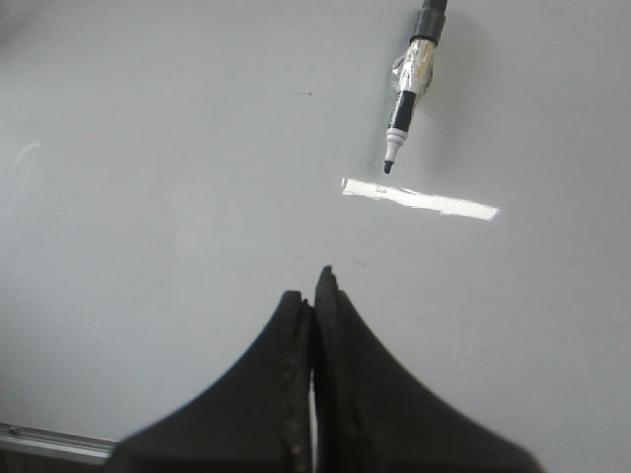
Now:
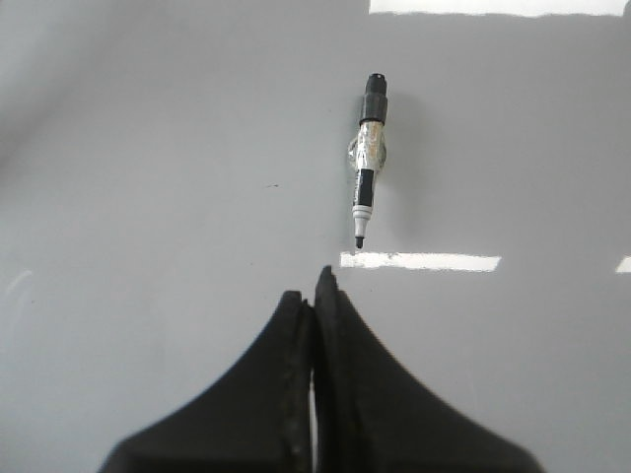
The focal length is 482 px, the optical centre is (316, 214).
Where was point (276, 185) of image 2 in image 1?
[309, 94]
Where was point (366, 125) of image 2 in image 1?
[417, 43]
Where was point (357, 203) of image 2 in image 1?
[392, 126]
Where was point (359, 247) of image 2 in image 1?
[386, 172]
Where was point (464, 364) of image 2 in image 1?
[470, 306]
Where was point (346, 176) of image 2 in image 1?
[385, 96]
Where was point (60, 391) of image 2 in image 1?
[63, 268]
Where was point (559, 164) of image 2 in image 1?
[612, 119]
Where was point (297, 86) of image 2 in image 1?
out of view
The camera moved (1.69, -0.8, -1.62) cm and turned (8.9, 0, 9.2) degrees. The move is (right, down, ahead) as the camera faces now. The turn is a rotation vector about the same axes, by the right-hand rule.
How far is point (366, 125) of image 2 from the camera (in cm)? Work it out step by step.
Match in image 1: (417, 43)
Lens distortion: small
Without the rotation = (417, 43) rotated by (-8.9, 0, -9.2) degrees = (391, 110)
Parallax in x = 391 - 366 = 25 px
Pixels from centre = 391 - 316 = 75 px
Depth = (focal length · move right - pixels from centre · move ahead) / parallax = (482 · 1.69 - 75 · (-1.62)) / 25 = (814.58 - (-121.5)) / 25 = 936.08 / 25 = 37.4 cm
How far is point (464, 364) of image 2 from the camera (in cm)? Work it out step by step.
Match in image 1: (470, 306)
Lens distortion: small
Without the rotation = (470, 306) rotated by (-8.9, 0, -9.2) degrees = (495, 359)
Parallax in x = 495 - 464 = 31 px
Pixels from centre = 495 - 316 = 179 px
Depth = (focal length · move right - pixels from centre · move ahead) / parallax = (482 · 1.69 - 179 · (-1.62)) / 31 = (814.58 - (-289.98)) / 31 = 1104.56 / 31 = 35.6 cm
